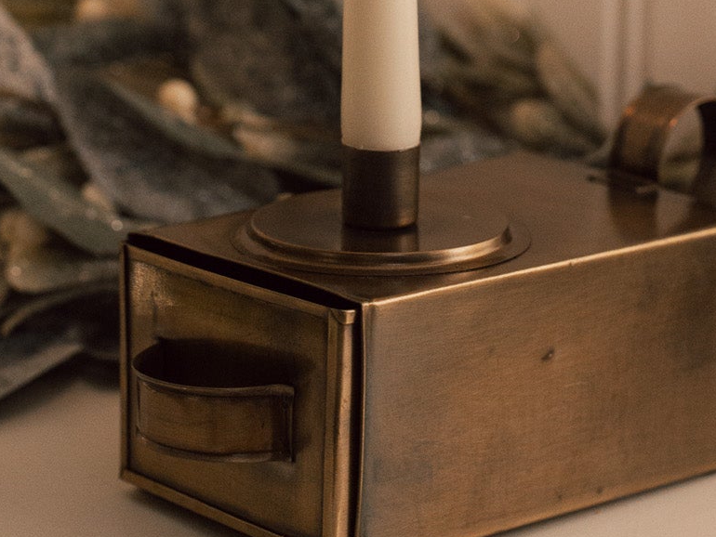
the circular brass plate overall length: 8 cm
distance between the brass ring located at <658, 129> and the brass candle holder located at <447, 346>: 12 cm
